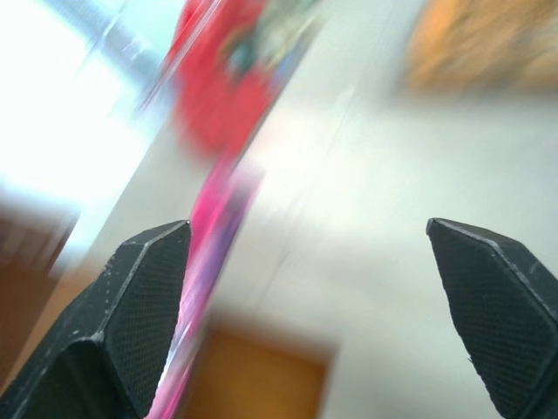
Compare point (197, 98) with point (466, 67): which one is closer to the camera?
point (466, 67)

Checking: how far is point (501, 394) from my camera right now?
~70 millimetres

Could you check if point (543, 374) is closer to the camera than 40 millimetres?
no

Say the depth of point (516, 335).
~66 millimetres

